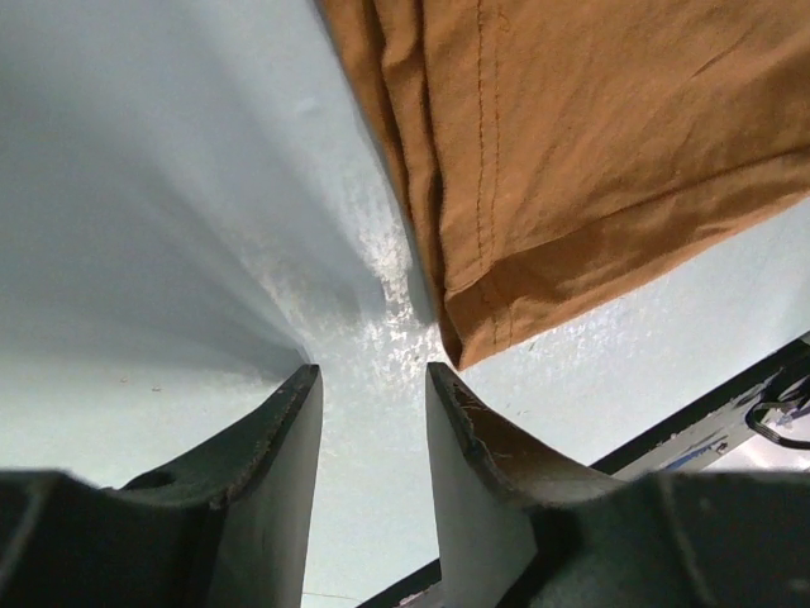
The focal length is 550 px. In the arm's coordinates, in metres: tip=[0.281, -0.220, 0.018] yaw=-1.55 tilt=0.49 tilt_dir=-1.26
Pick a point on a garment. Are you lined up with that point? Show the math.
Garment: pixel (605, 129)
Where the gripper would land: (355, 352)
Gap right in the image ≈ 0.065 m
Gap up in the image ≈ 0.057 m
Image right, in the arm's axes = (cos(yaw), sin(yaw)) = (cos(-1.55), sin(-1.55)) = (0.021, -1.000)
Image up, in the arm's axes = (-sin(yaw), cos(yaw)) = (1.000, 0.021)
Move = gap right * image right + gap up * image up = 0.065 * (0.021, -1.000) + 0.057 * (1.000, 0.021) = (0.058, -0.064) m
Goal = tip + move = (0.281, -0.220) + (0.058, -0.064) = (0.339, -0.284) m
Distance to move = sqrt(0.058^2 + (-0.064)^2) = 0.086 m
Lined up (within 0.02 m)? 0.086 >= 0.02, so no
